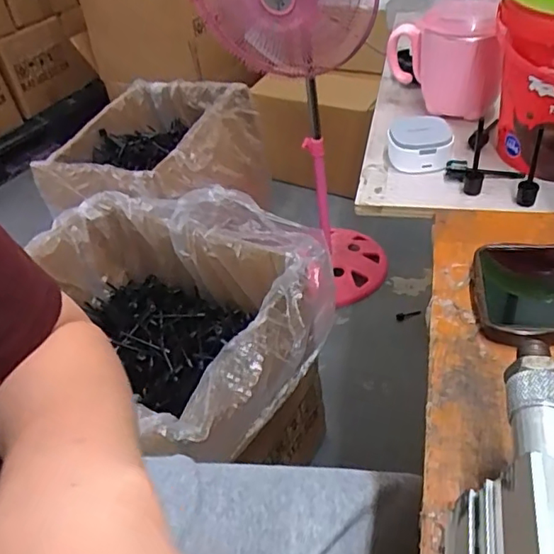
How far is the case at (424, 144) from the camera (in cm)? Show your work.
Opposite edges: (387, 144), (453, 144)
Physical size ≈ 5.8 cm
Size in pixels = 453 − 387 = 66 px
Focal length ≈ 540 px
Distance = focal length × physical size / size in pixels = 540 × 5.8 / 66 = 47.5 cm
